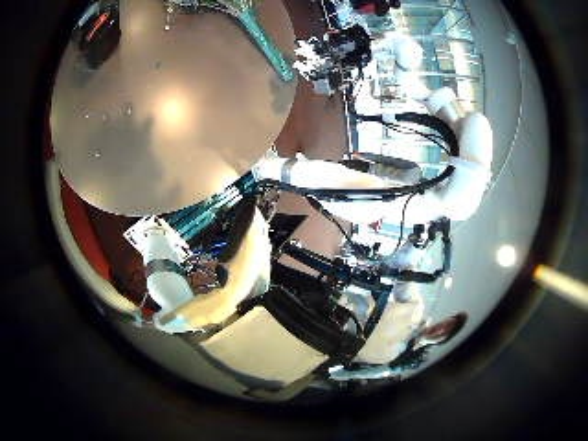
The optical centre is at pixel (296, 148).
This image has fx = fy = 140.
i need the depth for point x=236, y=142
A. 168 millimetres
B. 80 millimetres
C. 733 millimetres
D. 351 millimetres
D
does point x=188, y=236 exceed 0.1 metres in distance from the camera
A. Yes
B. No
A
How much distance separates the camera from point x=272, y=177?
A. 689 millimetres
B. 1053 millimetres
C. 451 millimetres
C
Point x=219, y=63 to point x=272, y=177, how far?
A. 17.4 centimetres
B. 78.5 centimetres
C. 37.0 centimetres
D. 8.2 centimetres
C
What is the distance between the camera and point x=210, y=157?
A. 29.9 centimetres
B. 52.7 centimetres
A
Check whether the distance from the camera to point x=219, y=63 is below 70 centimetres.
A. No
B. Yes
B
